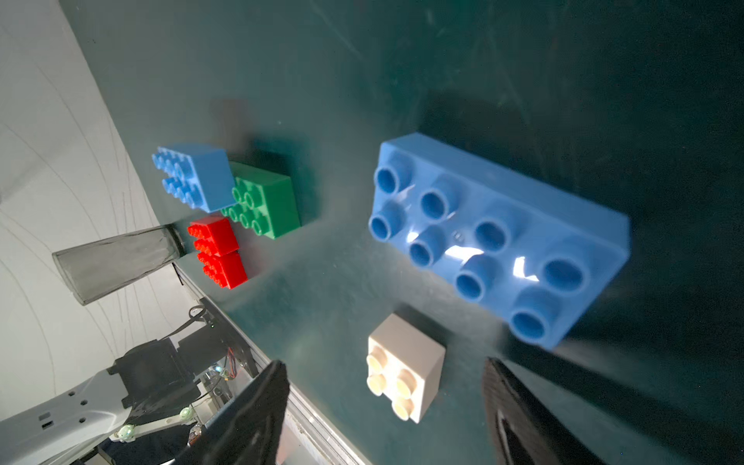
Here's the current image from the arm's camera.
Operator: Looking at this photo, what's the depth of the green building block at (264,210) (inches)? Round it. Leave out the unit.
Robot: 6
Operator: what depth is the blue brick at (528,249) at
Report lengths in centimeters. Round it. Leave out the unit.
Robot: 6
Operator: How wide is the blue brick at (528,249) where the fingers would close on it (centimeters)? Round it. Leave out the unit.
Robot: 4
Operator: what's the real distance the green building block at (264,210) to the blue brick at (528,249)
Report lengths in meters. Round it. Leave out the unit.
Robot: 0.13
